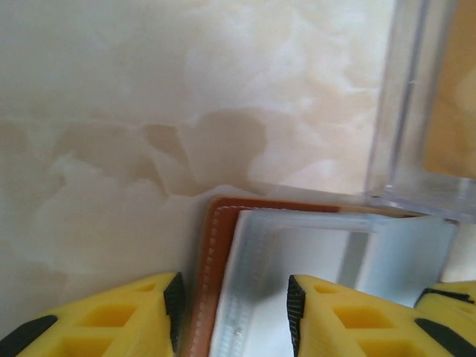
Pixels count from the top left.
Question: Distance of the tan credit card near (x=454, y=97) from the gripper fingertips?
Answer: about 4.7 in

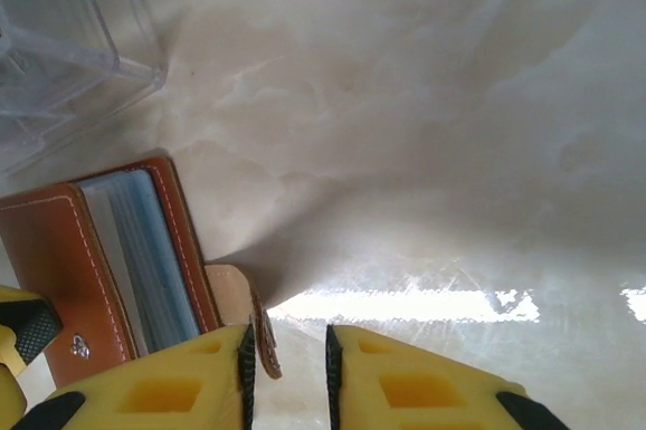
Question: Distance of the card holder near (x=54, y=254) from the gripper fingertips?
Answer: about 3.5 in

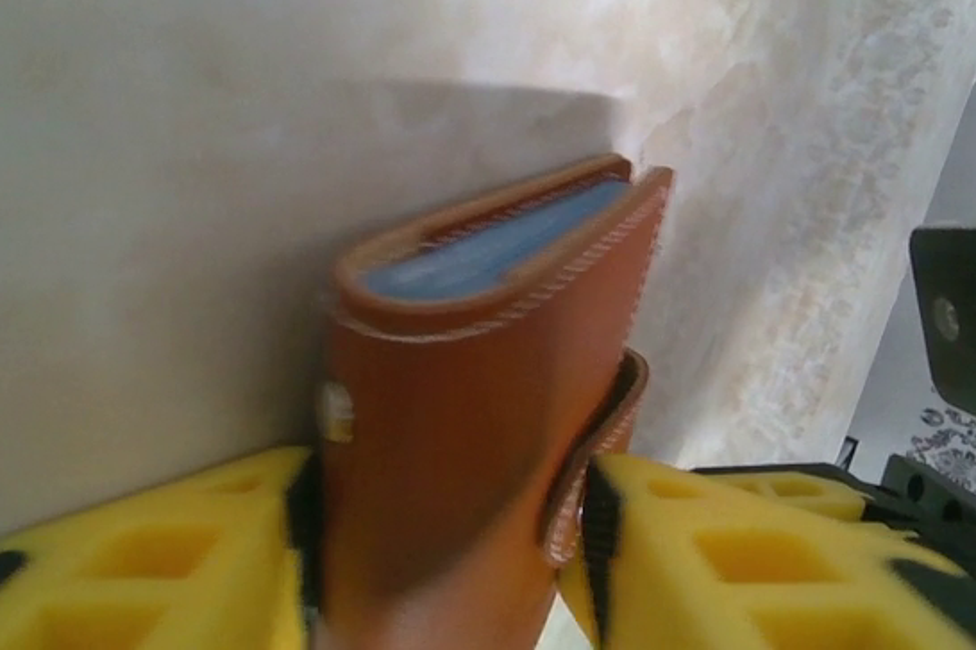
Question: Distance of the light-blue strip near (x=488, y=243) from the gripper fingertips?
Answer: about 1.3 in

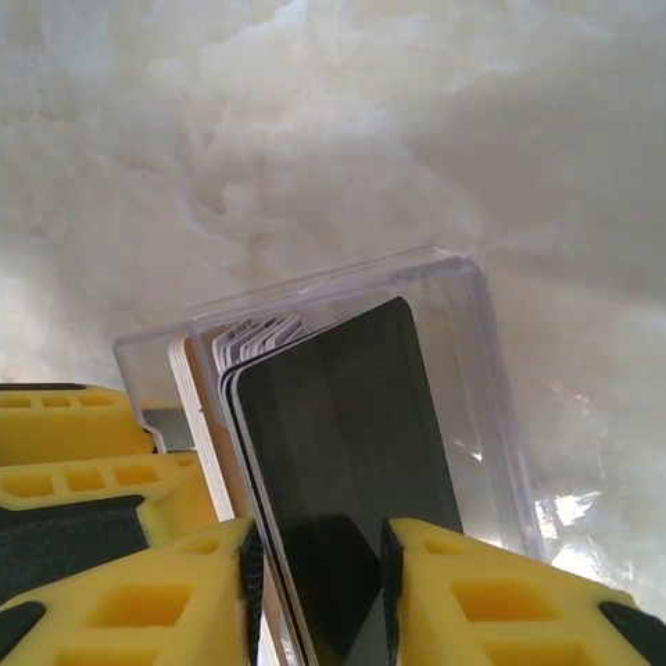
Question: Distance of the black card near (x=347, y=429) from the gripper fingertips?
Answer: about 0.8 in

